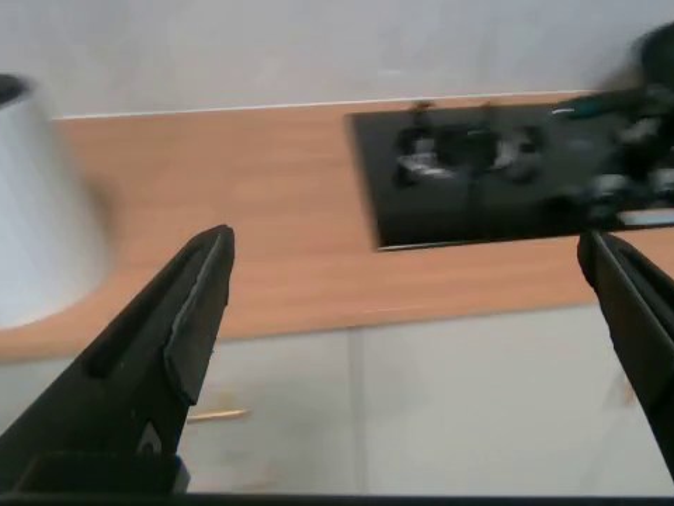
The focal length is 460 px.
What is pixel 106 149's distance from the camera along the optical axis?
2.583 feet

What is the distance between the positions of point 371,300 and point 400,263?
6.7 centimetres

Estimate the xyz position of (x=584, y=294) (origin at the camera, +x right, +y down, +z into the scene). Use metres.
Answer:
(0.280, 0.047, 0.496)

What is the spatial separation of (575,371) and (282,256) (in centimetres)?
45.3

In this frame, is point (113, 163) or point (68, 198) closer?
point (68, 198)

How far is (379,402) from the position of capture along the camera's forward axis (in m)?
0.640

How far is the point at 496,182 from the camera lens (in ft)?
2.187

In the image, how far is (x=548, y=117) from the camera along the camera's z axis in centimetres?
83.8

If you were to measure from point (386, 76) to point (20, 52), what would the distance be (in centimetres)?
67.0

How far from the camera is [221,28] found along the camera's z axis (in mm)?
856

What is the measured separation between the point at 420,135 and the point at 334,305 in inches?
16.13

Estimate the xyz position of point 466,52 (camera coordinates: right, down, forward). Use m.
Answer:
(0.264, -0.406, 0.911)

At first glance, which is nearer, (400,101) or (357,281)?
(357,281)

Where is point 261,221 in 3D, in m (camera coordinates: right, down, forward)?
(-0.096, -0.041, 0.607)

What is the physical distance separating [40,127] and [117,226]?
0.202 metres

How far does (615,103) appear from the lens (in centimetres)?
67.5

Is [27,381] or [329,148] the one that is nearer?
[27,381]

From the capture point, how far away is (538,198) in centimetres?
63.2

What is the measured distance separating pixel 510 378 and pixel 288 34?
71.6 centimetres

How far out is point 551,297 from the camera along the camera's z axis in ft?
1.634

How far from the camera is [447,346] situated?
0.565 metres
